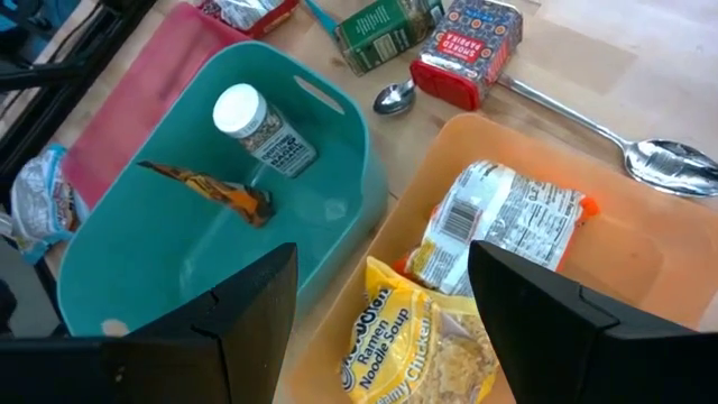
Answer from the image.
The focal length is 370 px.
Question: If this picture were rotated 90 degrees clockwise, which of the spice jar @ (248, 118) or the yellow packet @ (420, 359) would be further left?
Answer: The yellow packet.

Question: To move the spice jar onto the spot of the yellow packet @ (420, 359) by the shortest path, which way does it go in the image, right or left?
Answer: Right.

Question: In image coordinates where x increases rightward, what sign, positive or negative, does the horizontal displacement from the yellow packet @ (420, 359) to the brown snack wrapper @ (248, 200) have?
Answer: Negative.

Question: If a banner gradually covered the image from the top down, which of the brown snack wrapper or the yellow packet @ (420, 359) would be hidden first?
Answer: The brown snack wrapper.

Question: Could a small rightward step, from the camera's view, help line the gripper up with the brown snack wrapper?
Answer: No.

